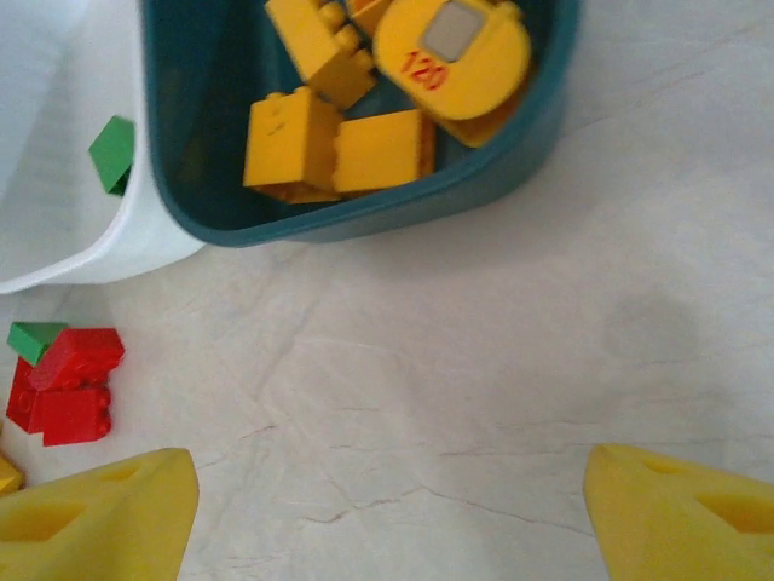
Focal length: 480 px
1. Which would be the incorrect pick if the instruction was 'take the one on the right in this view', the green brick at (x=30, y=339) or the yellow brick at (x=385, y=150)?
the green brick
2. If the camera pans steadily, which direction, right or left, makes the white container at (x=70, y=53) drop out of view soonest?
right
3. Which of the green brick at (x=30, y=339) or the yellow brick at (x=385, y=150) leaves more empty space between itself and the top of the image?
the green brick
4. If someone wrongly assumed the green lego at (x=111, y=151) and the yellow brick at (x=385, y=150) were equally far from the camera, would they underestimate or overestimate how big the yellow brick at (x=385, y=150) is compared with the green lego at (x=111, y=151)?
overestimate
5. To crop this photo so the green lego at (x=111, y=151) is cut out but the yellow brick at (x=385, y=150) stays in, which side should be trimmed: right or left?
left
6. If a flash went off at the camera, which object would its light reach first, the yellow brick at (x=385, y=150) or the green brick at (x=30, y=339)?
the yellow brick
